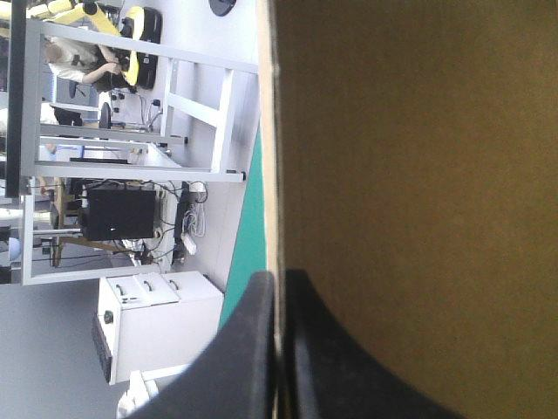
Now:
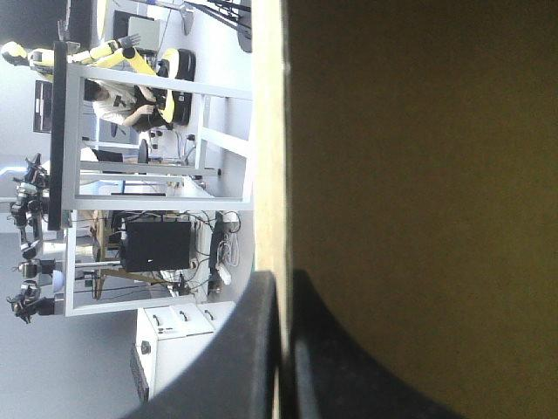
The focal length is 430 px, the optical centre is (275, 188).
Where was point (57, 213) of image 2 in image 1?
[16, 179]
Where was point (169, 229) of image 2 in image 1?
[133, 197]
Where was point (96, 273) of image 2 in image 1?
[54, 241]
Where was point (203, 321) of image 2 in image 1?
[168, 291]
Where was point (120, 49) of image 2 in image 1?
[81, 4]
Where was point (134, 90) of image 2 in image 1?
[95, 49]
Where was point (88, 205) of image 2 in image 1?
[48, 172]
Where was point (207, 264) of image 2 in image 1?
[172, 234]
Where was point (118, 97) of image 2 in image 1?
[76, 56]
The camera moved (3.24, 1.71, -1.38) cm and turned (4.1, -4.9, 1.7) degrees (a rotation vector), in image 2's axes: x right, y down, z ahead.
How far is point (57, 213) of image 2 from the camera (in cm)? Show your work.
Same point in image 1: (16, 179)
Lens distortion: small
With the camera's turn undone = (16, 179) rotated by (-4.1, 4.9, -1.7) degrees = (64, 216)
Shift in x = 64 − 57 = 7 px, too small to triangulate
Estimated depth ≈ 187.8 cm
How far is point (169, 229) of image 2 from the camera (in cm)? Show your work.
Same point in image 1: (133, 197)
Lens distortion: small
With the camera's turn undone = (133, 197) rotated by (-4.1, 4.9, -1.7) degrees = (173, 231)
Shift in x = 173 − 169 = 4 px, too small to triangulate
Estimated depth ≈ 317.3 cm
